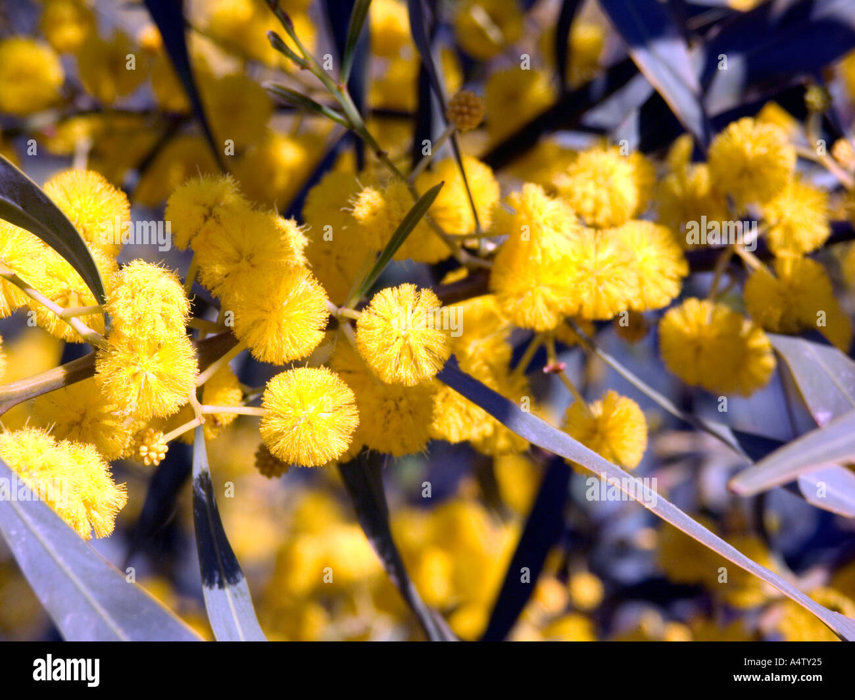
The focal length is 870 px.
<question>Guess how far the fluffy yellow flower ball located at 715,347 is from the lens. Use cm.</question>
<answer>About 12.1cm.</answer>
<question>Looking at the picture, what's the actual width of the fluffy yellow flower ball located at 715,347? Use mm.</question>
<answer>Probably around 12mm.</answer>
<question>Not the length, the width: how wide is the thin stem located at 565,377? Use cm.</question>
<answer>I'd put it at 0.1cm.</answer>
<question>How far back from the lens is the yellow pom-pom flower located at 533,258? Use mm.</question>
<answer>The yellow pom-pom flower located at 533,258 sits about 104mm away.</answer>
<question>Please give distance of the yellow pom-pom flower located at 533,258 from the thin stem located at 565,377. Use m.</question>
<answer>Straight line: 0.020m.</answer>
